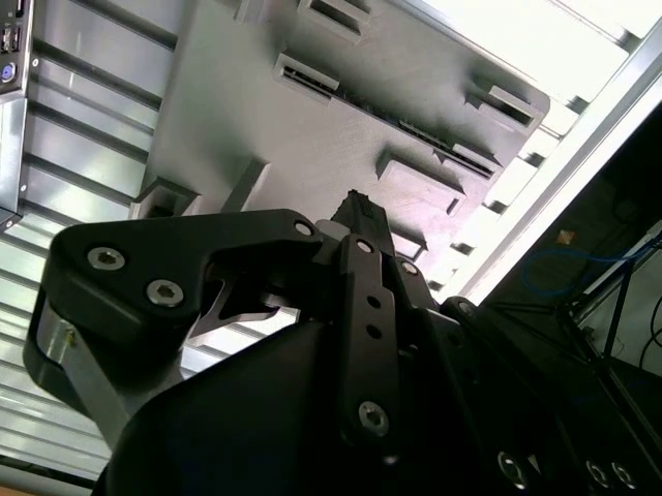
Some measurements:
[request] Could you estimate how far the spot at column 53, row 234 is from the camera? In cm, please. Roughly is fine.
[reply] 32 cm
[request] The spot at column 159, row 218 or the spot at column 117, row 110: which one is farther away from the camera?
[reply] The spot at column 117, row 110
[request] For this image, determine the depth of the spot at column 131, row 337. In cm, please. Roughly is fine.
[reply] 7 cm
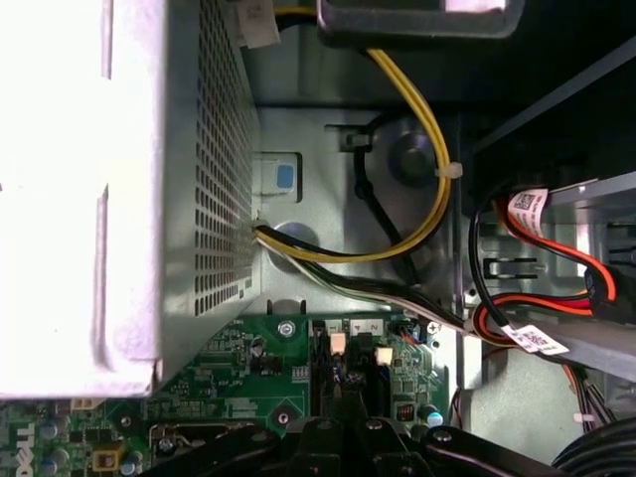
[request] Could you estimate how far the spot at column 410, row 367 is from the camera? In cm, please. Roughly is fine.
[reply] 20 cm
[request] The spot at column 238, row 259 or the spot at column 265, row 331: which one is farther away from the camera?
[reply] The spot at column 265, row 331
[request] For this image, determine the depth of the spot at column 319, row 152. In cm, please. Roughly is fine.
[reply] 21 cm
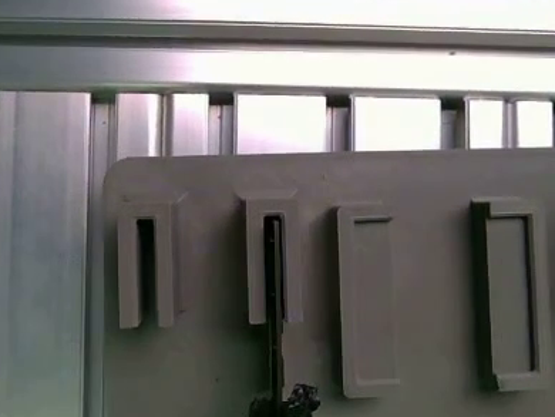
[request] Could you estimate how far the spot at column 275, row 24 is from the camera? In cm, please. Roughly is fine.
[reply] 19 cm
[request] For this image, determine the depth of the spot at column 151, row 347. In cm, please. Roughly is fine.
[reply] 18 cm
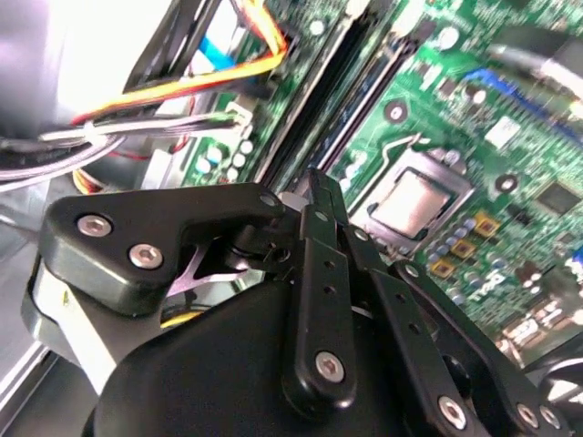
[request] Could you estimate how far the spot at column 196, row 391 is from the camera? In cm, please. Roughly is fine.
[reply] 6 cm
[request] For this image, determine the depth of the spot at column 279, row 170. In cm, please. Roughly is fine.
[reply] 20 cm
